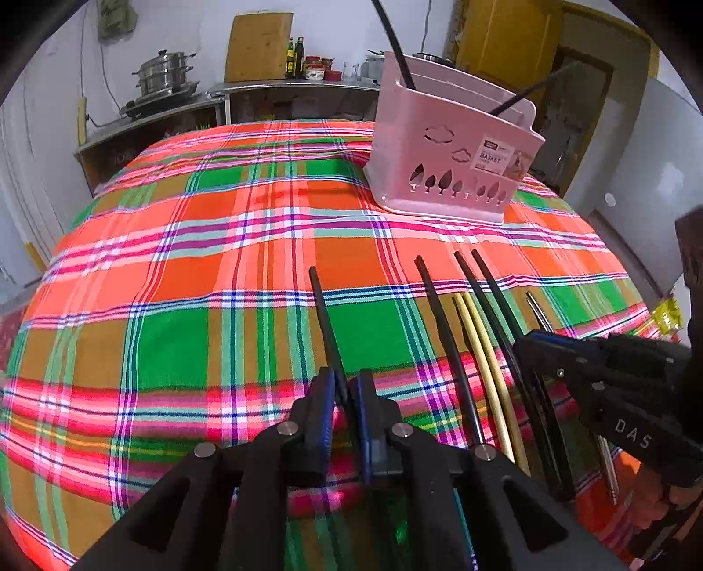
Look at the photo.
Input: Could you tell me how far apart the point at (235, 204) and the point at (323, 455) really are in centimeters? No need to be exact.
Output: 20 centimeters
Input: Can you tell if the point at (561, 380) is more than 6.8 centimeters away from the camera? True or false?
Output: true
Input: From the camera, how far is the point at (323, 455) in centimeters? No need to be exact.
Output: 7 centimeters
Input: For this image, determine the depth of the point at (301, 477). (Unit: centimeters) No need to be exact.
Output: 7 centimeters
Input: Which is closer to where the photo was taken from, the point at (400, 379) or the point at (255, 160)?
Output: the point at (400, 379)
Input: What distance separates the point at (235, 204) from the camera in centimeters? No need to be exact.
Output: 20 centimeters
Input: Based on this photo, what's the distance between the point at (561, 380) and the point at (301, 477) in centimeters? No need to be exact.
Output: 14 centimeters
Input: Camera distance of the point at (392, 254) in centimeters? No need to be exact.
Output: 18 centimeters
